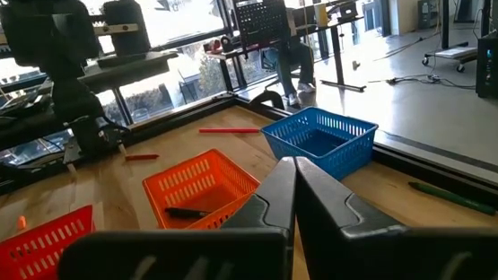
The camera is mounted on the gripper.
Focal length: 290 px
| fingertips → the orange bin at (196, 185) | 35.5 cm |
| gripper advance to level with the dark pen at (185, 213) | 22.4 cm |
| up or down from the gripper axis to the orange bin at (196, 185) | down |
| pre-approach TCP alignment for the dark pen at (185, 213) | left: 12.5 cm, down: 19.9 cm |
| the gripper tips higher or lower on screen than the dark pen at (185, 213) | higher |
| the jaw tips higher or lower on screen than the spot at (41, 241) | higher |
